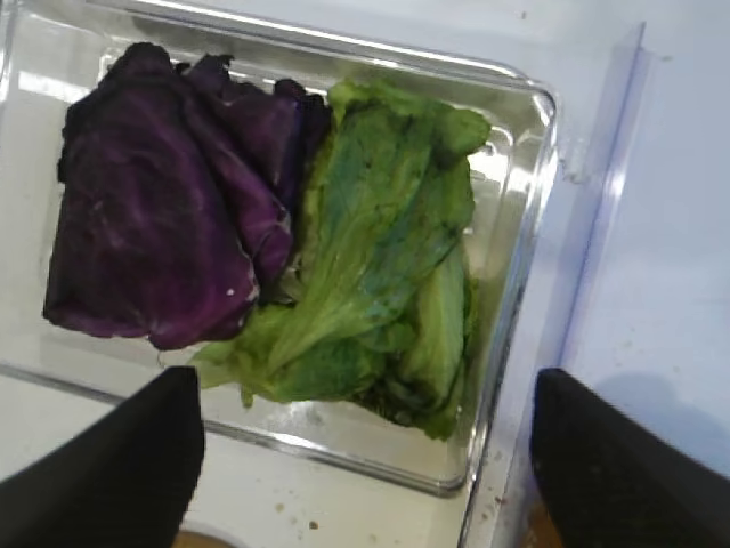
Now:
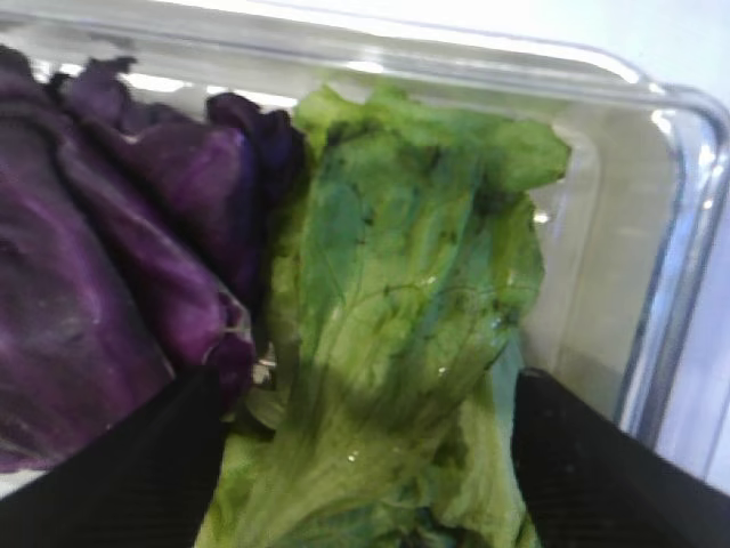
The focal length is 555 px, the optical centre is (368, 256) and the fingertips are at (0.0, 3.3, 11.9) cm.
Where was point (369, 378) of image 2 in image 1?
[362, 258]
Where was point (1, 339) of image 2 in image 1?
[140, 215]
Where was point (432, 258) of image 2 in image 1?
[405, 187]
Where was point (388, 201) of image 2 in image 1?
[380, 152]
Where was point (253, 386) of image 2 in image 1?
[286, 272]
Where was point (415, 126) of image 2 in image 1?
[399, 103]
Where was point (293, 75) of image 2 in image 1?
[326, 77]
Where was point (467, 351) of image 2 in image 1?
[424, 250]
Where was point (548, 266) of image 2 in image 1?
[476, 204]
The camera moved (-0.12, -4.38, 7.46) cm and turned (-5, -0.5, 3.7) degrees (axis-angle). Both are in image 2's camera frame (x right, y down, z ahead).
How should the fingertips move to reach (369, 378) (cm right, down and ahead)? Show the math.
Same point in image 1: (362, 258)
Lens distortion: small
Corrected for the turn = (362, 258) rotated by (5, 0.5, -3.7) degrees = (365, 210)
Shift in y = 210 - 378 = -168 px
Pixels from centre = 210 - 256 = -46 px
Depth = (focal length · move down - pixels from centre · move ahead) / shift = (555 · (-4.38) - (-46) · 7.46) / (-168) = (-2430.9 - (-343.16)) / (-168) = -2087.74 / (-168) = 12.4 cm
Right of the camera = (x - centre x) · depth / focal length = (369 - 368) · 12.4 / 555 = 0.0 cm
Down from the camera = (y - centre y) · depth / focal length = (378 - 256) · 12.4 / 555 = 2.7 cm
Offset = (right, down, depth) - fingertips = (0.0, 2.7, 12.4) - (0.0, 3.3, 11.9) = (0.0, -0.6, 0.5) cm
Between the fingers? maybe
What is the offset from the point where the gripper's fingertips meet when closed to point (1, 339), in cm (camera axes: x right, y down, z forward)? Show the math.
Same point in image 1: (140, 215)
Lens distortion: small
Corrected for the turn = (140, 215) rotated by (5, 0.5, -3.7) degrees = (140, 181)
Shift in y = 181 - 339 = -158 px
Pixels from centre = 181 - 256 = -75 px
Depth = (focal length · move down - pixels from centre · move ahead) / shift = (555 · (-4.38) - (-75) · 7.46) / (-158) = (-2430.9 - (-559.5)) / (-158) = -1871.4 / (-158) = 11.8 cm
Right of the camera = (x - centre x) · depth / focal length = (1 - 368) · 11.8 / 555 = -7.8 cm
Down from the camera = (y - centre y) · depth / focal length = (339 - 256) · 11.8 / 555 = 1.8 cm
Offset = (right, down, depth) - fingertips = (-7.8, 1.8, 11.8) - (0.0, 3.3, 11.9) = (-7.8, -1.5, -0.1) cm
Between the fingers? no
